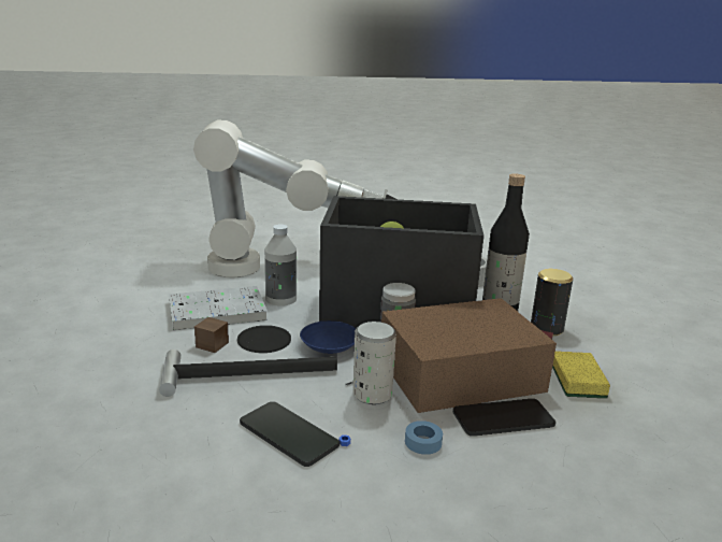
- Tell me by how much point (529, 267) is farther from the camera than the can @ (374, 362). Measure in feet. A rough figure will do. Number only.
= 2
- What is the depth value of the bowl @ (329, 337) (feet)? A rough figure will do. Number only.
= 4
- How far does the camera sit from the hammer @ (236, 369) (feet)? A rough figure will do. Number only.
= 4
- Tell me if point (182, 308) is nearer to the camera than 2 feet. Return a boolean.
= false
